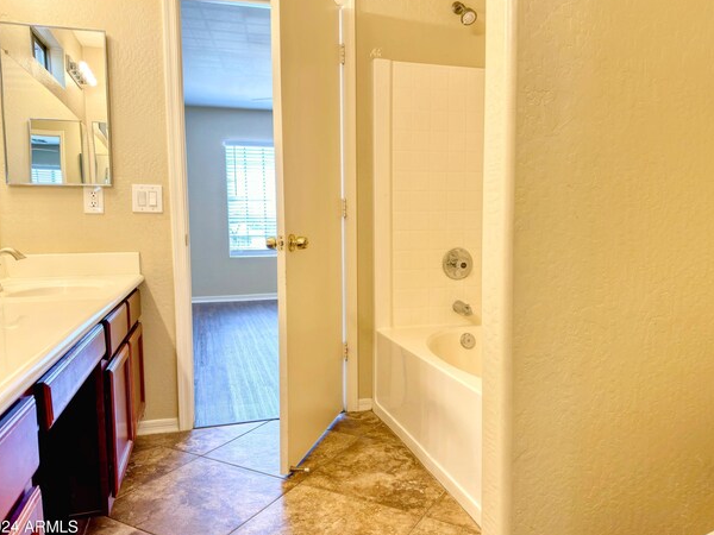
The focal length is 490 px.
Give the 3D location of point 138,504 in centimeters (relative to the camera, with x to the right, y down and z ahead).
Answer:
(-78, 84, 174)

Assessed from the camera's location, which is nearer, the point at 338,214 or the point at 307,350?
the point at 307,350

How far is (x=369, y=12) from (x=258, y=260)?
4303mm

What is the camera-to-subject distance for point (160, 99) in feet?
7.14

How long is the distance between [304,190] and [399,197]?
2.23ft

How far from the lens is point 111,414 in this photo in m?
1.50

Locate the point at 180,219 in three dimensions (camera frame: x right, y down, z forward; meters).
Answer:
(-0.81, -0.22, 2.24)

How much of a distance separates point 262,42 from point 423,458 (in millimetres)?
3407

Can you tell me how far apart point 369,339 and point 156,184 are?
4.20ft

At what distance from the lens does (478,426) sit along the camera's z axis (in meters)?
1.62

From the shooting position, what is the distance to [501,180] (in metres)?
0.84

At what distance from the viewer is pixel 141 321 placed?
7.33 feet

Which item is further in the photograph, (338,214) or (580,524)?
(338,214)

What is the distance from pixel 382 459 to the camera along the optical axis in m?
2.06

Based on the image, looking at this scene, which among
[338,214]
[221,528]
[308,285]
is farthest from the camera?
[338,214]

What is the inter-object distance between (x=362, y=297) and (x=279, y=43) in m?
1.28

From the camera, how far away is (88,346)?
1277 millimetres

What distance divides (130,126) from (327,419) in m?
1.61

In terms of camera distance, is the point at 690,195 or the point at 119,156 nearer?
the point at 690,195

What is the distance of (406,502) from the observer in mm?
1746

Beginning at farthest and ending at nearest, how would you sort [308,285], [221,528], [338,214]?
[338,214], [308,285], [221,528]

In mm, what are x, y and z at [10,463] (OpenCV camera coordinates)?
(-529, 299, 748)

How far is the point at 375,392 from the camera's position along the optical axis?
2.56 meters
